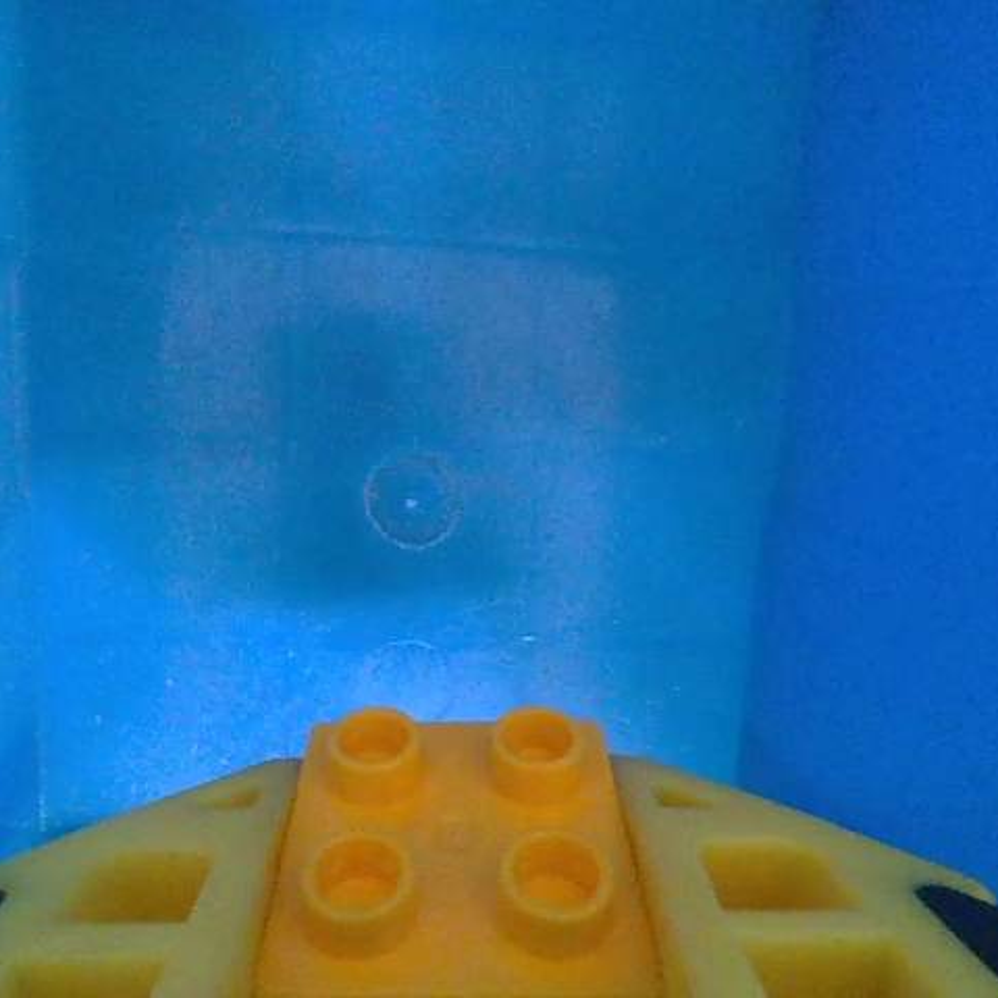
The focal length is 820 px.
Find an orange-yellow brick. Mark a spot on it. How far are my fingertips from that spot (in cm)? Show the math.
Where the fingertips would meet: pixel (451, 807), depth ~ 9.3 cm
Orange-yellow brick: pixel (456, 863), depth ~ 7.4 cm
Forward = object depth - fingertip depth = 7.4 - 9.3 = -1.9 cm
Right of the fingertips ~ 0.0 cm
Down from the fingertips ~ -0.2 cm
Total distance = sqrt(forward**2 + right**2 + down**2) = sqrt((-1.9)**2 + 0.0**2 + (-0.2)**2) = 1.9 cm
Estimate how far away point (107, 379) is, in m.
0.131
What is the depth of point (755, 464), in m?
0.144
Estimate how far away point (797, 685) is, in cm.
13.2
